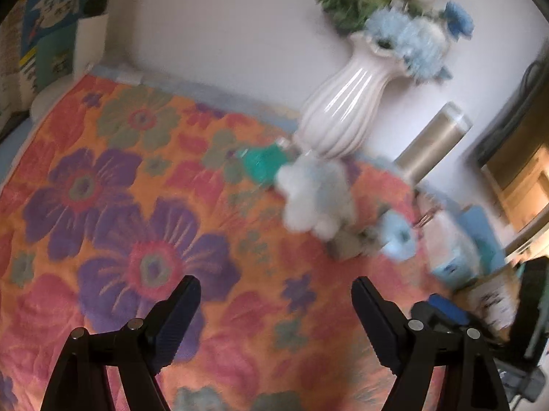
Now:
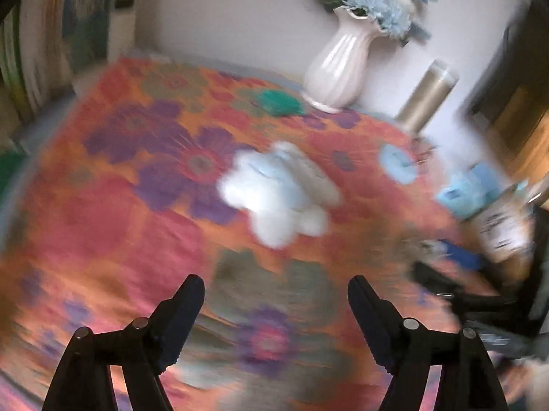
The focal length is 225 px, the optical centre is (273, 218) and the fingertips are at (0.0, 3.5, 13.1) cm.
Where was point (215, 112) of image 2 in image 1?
[181, 174]
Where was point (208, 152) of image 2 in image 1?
[165, 248]
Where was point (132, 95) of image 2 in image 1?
[85, 137]
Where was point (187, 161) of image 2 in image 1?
[138, 264]
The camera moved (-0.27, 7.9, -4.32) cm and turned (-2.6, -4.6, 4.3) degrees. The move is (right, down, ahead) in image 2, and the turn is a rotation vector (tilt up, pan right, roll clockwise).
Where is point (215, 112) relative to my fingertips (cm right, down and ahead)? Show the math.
Same point in image 1: (181, 174)
Lens distortion: too large to triangulate
Depth ≈ 22.8 cm
Right of the camera ≈ -6.6 cm
Down from the camera ≈ -11.9 cm
Offset = (right, down, depth) − fingertips = (-6.6, -11.9, 22.8) − (0.0, 3.5, 13.1) = (-6.6, -15.4, 9.7) cm
If I closed now, would that point be between the fingertips? no
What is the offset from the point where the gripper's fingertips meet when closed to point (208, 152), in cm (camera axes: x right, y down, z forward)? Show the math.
Same point in image 1: (165, 248)
Lens distortion: too large to triangulate
Depth ≈ 19.1 cm
Right of the camera ≈ -5.9 cm
Down from the camera ≈ -6.0 cm
Offset = (right, down, depth) − fingertips = (-5.9, -6.0, 19.1) − (0.0, 3.5, 13.1) = (-5.9, -9.5, 6.0) cm
If I closed now, would that point be between the fingertips? no
